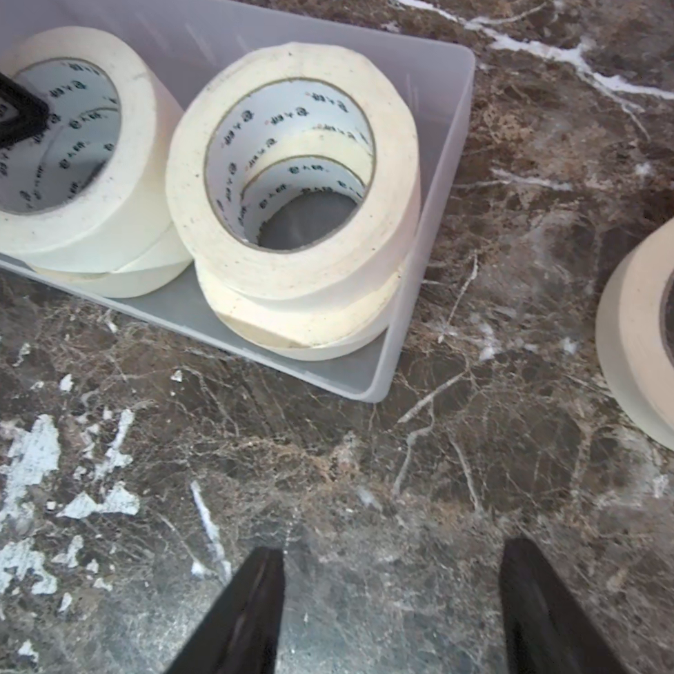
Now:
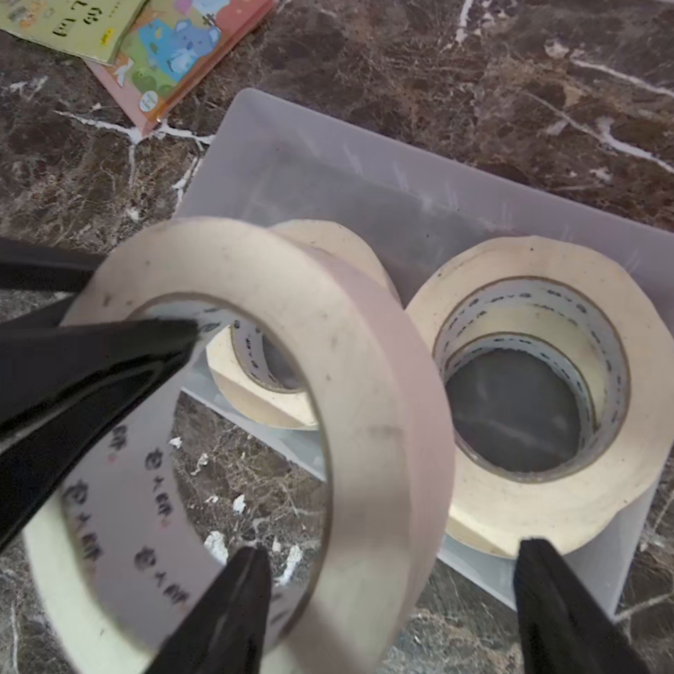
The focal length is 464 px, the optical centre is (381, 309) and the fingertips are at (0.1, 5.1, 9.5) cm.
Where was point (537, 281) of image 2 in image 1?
[297, 83]
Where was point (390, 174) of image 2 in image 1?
[186, 37]
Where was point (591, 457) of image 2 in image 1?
[347, 221]
